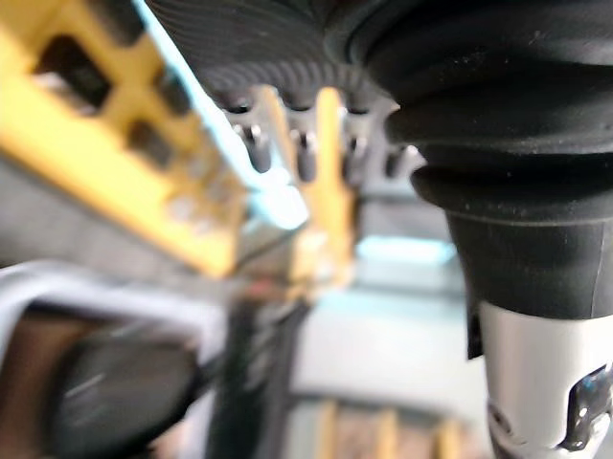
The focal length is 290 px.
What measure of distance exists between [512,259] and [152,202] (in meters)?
0.832

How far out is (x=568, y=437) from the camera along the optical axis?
76 millimetres

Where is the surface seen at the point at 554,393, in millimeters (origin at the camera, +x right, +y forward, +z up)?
(59, 72, -39)

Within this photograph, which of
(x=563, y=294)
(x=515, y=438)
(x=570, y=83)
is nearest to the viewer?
(x=570, y=83)

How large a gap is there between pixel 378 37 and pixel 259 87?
41 mm

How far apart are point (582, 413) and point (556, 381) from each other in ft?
0.042

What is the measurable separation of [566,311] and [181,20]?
102 mm

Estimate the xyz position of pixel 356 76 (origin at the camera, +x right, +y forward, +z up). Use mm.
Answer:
(10, 70, 39)

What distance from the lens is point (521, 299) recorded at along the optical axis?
6.7 cm

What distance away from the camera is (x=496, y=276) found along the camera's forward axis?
0.224ft

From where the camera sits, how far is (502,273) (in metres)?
0.066

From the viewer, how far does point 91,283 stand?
1.005 ft

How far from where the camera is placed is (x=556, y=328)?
6.5 centimetres

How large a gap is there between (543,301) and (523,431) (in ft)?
0.144

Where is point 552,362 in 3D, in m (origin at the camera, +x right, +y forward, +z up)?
(0.057, 0.069, -0.030)

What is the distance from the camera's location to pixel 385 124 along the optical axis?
63 millimetres

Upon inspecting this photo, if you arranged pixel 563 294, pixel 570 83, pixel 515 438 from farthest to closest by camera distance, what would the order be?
pixel 515 438 > pixel 563 294 > pixel 570 83

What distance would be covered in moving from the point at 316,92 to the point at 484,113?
45 mm

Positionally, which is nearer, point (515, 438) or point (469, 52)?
point (469, 52)

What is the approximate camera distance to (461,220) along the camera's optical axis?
0.067 metres

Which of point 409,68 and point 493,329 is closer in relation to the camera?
point 409,68

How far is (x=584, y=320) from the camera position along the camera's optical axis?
0.205 ft

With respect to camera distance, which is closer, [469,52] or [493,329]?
[469,52]
